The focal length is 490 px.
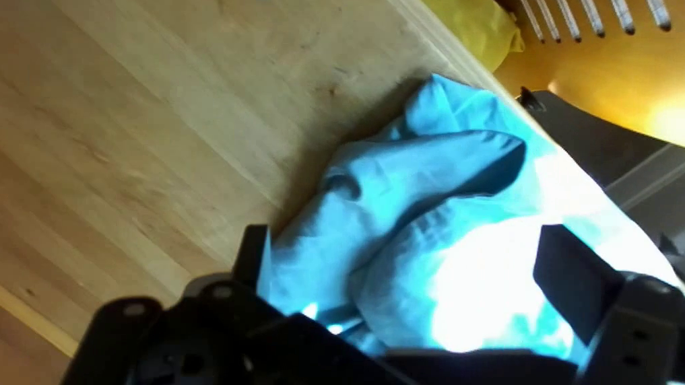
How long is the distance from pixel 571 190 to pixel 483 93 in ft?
0.315

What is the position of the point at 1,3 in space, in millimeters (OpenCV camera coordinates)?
(-273, -151, 376)

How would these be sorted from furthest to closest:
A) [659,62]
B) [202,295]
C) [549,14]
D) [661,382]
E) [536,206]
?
[549,14], [659,62], [536,206], [202,295], [661,382]

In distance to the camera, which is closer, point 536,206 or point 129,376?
point 129,376

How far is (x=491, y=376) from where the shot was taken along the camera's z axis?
92mm

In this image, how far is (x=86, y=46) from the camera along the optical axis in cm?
38.6

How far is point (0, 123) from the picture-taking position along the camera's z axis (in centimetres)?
42.2

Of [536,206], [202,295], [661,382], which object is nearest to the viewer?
[661,382]

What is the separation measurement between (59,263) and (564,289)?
0.489 meters

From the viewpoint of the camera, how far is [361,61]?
1.232 ft

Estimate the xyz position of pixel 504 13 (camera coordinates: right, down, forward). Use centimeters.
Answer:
(19.7, -21.8, 61.0)

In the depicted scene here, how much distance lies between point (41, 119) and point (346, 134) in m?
0.268

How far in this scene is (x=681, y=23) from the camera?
37.1 cm

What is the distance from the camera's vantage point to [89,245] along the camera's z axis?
0.472 metres

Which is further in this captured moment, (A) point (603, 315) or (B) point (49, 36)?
(B) point (49, 36)

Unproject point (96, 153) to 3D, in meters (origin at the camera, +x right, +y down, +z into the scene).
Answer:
(-0.219, -0.035, 0.427)

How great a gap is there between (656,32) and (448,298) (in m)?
0.264

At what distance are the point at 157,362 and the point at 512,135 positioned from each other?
0.303 meters

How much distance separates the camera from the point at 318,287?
0.434 meters

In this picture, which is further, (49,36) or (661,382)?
(49,36)

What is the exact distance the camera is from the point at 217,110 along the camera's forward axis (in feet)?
1.317

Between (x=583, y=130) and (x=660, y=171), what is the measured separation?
8.53 inches

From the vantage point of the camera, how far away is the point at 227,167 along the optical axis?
423 millimetres
